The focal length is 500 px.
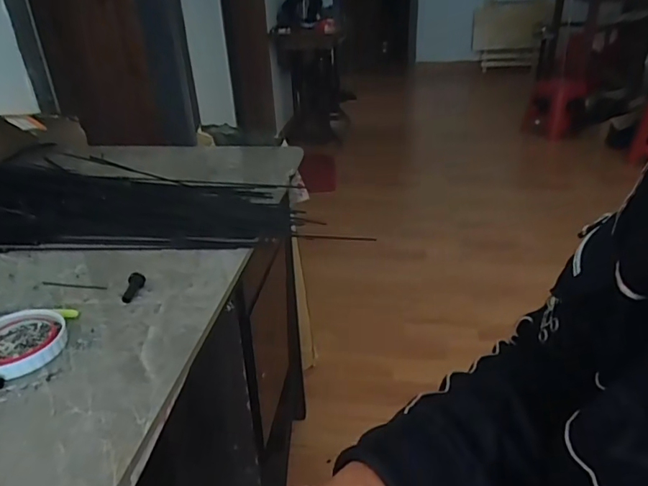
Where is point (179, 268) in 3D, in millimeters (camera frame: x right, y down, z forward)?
(-179, 32, 624)

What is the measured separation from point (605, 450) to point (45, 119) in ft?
4.039

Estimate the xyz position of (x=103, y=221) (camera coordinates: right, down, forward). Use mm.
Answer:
(-319, -32, 733)

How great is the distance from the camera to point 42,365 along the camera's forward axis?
47.0 cm

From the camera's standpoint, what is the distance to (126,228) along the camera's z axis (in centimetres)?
71.7

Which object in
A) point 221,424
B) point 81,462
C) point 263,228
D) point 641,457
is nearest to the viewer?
point 641,457

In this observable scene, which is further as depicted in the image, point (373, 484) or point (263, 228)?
point (263, 228)

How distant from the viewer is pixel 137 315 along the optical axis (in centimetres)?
53.8

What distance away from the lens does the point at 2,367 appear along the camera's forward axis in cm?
45.8

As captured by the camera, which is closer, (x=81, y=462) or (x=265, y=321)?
(x=81, y=462)

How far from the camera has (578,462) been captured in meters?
0.247

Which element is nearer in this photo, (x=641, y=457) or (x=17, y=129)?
(x=641, y=457)

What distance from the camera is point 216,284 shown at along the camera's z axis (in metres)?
0.582

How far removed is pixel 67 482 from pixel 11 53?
1225 millimetres

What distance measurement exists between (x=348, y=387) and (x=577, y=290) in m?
1.293

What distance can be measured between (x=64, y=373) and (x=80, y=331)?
0.064 m

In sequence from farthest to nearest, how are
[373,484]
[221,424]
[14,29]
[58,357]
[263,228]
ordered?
[14,29] > [221,424] > [263,228] > [58,357] > [373,484]

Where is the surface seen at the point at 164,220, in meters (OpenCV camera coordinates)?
(-0.225, -0.032, 0.711)

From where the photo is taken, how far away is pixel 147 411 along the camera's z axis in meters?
0.415

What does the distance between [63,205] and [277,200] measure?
321 millimetres

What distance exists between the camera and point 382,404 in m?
1.489

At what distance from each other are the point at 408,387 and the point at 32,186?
116.7cm

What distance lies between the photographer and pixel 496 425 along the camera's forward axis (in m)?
0.286
